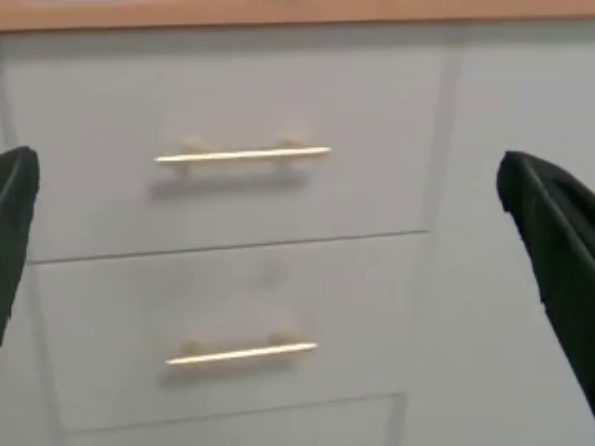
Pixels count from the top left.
Question: which one is more distant the point at column 87, row 441 or the point at column 539, row 401
Answer: The point at column 539, row 401, by depth.

Question: If I'm looking through this camera, how far away is the point at column 67, row 401? In cm, please.
Answer: Somewhere near 66.8 centimeters.

Question: How far apart, point to point, are the point at column 67, row 401 and the point at column 471, row 76? In cm, please.
Answer: Just about 54.4 centimeters.

